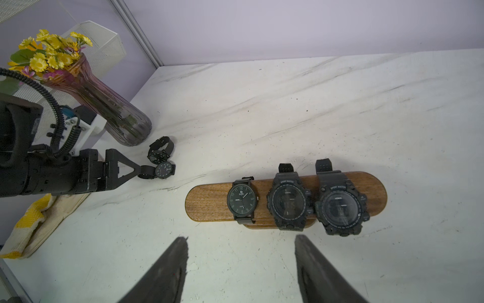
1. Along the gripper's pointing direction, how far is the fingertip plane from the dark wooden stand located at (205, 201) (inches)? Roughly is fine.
5 in
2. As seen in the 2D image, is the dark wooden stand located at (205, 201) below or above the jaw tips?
above
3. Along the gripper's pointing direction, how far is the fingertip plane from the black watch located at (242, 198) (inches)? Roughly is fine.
4 in
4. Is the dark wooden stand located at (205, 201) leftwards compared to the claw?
yes
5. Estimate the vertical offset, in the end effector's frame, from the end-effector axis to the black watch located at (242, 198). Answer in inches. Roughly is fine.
down by 3 in
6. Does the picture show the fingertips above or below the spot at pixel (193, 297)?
above
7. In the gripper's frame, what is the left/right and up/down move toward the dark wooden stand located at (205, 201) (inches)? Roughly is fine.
left by 2 in, then down by 3 in
